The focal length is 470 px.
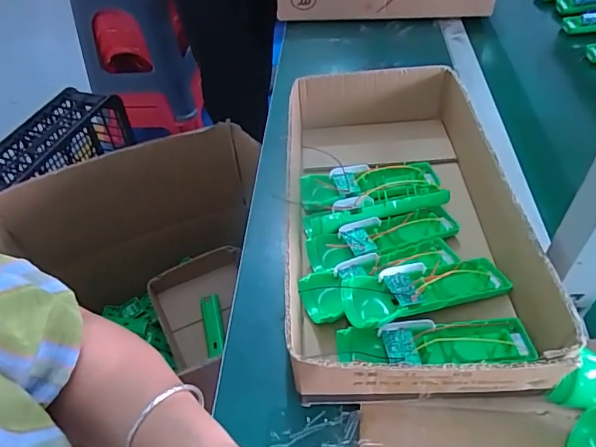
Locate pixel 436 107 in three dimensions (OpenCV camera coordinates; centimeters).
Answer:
(19.5, -16.3, 66.5)

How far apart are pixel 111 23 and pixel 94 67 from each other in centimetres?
21.5

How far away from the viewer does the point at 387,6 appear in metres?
0.924

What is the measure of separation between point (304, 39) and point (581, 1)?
1.848 feet

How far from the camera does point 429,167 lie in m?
0.597

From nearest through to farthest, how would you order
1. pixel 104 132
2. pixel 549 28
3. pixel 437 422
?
1. pixel 437 422
2. pixel 549 28
3. pixel 104 132

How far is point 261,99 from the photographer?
4.787 ft

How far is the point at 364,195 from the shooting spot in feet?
1.773

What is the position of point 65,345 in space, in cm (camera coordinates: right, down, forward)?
(-15.1, 7.9, 29.9)

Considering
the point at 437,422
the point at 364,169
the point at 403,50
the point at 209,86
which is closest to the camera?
the point at 437,422

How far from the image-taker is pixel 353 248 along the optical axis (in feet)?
1.585

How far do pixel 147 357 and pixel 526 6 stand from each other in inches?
44.33

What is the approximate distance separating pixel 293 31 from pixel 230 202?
37.8cm

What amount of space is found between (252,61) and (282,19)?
0.415m

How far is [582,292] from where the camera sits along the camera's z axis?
42.7cm

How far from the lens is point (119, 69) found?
175.4cm

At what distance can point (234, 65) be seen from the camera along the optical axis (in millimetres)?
1374

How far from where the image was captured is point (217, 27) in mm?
1272

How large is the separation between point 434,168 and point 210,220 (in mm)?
590

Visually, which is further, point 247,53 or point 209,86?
point 209,86

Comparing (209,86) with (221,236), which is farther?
(209,86)

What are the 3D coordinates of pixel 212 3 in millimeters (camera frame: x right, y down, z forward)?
(-223, -570, 1208)
